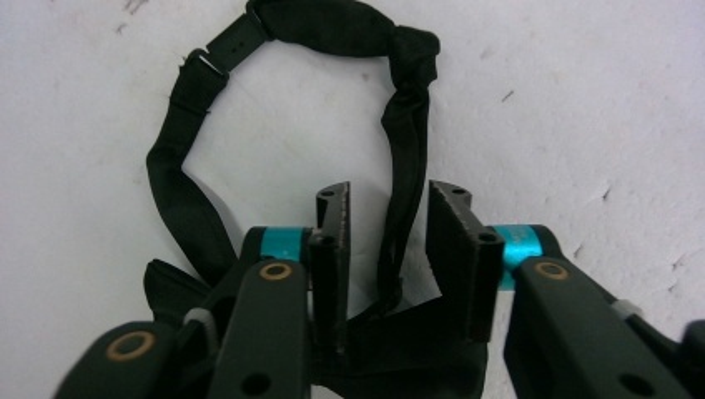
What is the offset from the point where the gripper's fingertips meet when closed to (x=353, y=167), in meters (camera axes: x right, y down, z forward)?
(-0.008, -0.017, 0.003)

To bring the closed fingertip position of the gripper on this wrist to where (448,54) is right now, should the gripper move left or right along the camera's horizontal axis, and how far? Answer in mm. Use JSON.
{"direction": "right", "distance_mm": 21}

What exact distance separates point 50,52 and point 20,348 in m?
0.102

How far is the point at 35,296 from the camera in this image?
123mm

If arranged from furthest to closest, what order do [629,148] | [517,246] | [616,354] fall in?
[629,148], [517,246], [616,354]

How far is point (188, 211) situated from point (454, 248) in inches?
3.23

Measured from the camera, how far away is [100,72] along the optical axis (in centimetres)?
12.3

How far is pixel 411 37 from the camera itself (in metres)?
0.102

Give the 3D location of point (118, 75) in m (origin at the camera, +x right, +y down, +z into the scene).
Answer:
(-0.079, -0.042, 0.122)

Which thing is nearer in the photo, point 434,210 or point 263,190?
point 434,210

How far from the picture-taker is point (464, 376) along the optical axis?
0.085 metres

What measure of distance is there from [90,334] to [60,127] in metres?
0.072

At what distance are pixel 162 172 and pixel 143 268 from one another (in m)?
0.034

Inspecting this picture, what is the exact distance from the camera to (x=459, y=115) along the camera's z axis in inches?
4.45

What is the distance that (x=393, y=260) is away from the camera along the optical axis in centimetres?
10.6

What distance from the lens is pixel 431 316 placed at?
0.278 feet

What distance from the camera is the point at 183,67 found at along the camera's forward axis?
4.34 inches

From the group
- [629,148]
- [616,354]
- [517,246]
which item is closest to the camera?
[616,354]

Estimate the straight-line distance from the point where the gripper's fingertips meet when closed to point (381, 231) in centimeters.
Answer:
0.4

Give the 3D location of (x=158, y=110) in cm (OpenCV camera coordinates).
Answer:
(-6.5, -3.0, 12.1)

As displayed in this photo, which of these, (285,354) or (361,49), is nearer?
(285,354)

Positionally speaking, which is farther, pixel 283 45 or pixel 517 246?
pixel 283 45

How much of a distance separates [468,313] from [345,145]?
6.4 centimetres

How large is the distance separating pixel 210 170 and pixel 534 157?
0.103 m

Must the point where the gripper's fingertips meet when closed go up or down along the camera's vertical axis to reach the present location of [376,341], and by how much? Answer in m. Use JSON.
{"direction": "down", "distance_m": 0.032}

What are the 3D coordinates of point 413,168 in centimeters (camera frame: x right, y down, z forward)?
(1.8, -0.9, 10.8)

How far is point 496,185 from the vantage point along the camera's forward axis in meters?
0.112
